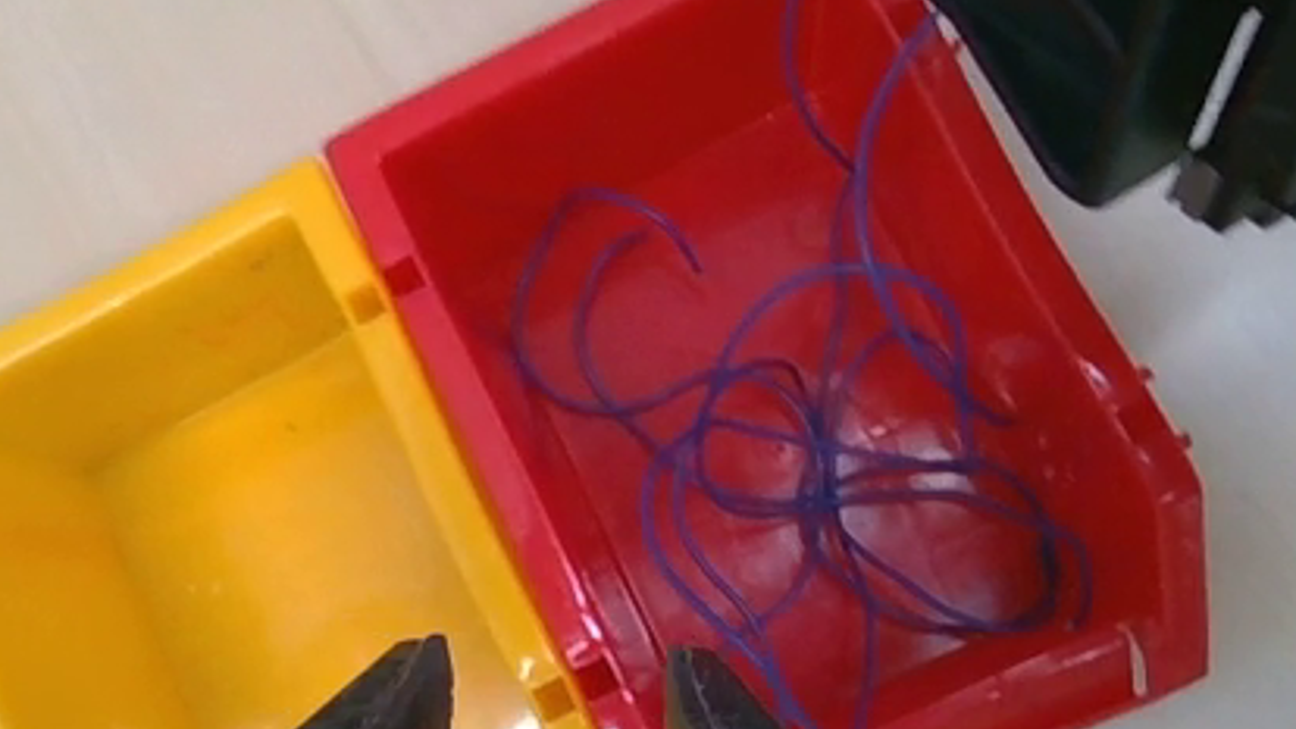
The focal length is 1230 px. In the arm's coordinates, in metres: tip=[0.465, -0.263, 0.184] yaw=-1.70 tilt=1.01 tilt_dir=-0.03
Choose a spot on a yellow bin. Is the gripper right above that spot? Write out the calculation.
Yellow bin: at (176, 499)
Spot straight below the gripper: (645, 666)
Gap right in the image ≈ -0.136 m
Gap up in the image ≈ 0.045 m
Image right, in the arm's axes = (cos(yaw), sin(yaw)) = (cos(-1.70), sin(-1.70)) = (-0.129, -0.992)
Image up, in the arm's axes = (-sin(yaw), cos(yaw)) = (0.992, -0.129)
Move = gap right * image right + gap up * image up = -0.136 * (-0.129, -0.992) + 0.045 * (0.992, -0.129) = (0.062, 0.129) m
Goal = tip + move = (0.465, -0.263) + (0.062, 0.129) = (0.527, -0.134) m
Distance to move = sqrt(0.062^2 + 0.129^2) = 0.143 m
Lined up (within 0.02 m)? 0.143 >= 0.02, so no
